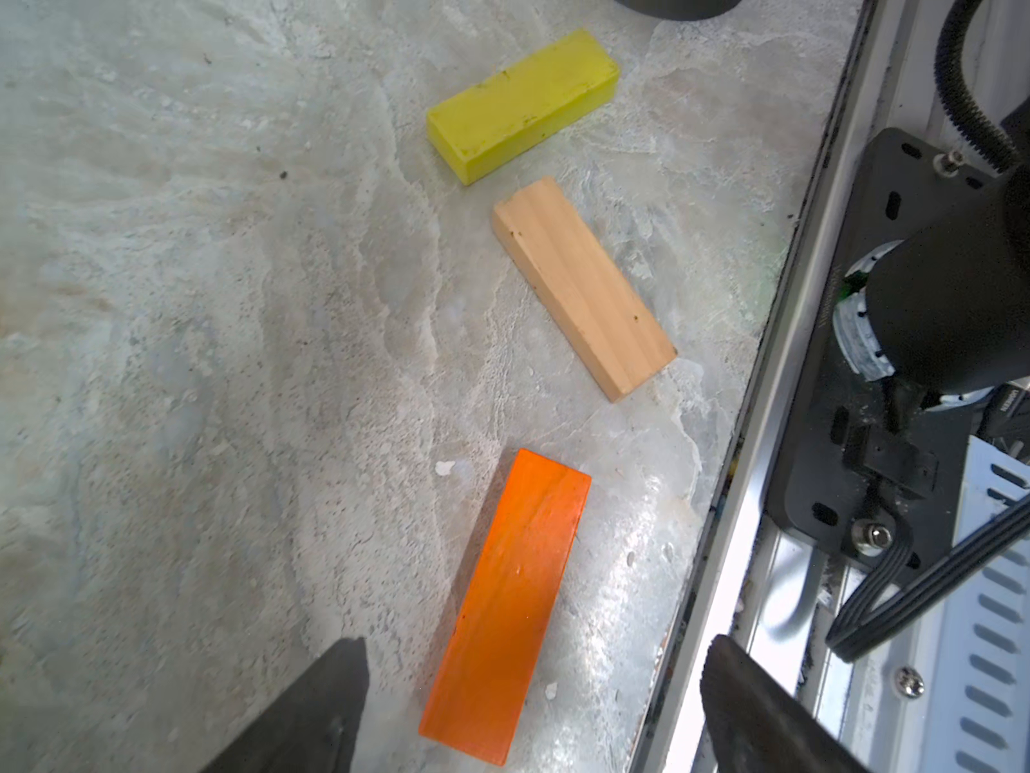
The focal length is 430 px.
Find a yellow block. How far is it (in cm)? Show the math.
Position in the image: (507, 114)
Opposite edges: (439, 152), (607, 54)
Span in the image = √((607 - 439)² + (152 - 54)²) = 194 px
Actual span ≈ 9.1 cm
Depth = focal length · actual span / span in the image = 430 · 9.1 / 194 = 20.2 cm
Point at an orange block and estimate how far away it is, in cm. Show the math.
Position in the image: (472, 710)
Opposite edges: (467, 592), (548, 619)
Span in the image = √((548 - 467)² + (619 - 592)²) = 85 px
Actual span ≈ 2.9 cm
Depth = focal length · actual span / span in the image = 430 · 2.9 / 85 = 14.7 cm
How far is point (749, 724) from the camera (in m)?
0.07
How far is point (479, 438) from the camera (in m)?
0.17
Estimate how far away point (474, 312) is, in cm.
17.8
